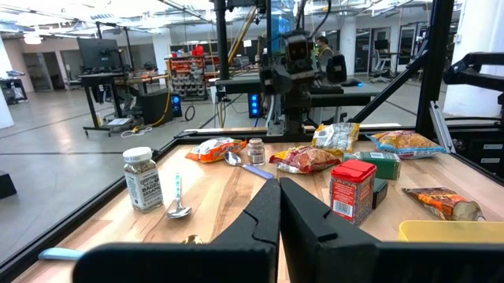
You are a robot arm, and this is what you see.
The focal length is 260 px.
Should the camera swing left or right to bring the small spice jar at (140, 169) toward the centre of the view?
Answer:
left
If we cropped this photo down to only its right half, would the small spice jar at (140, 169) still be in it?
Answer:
no
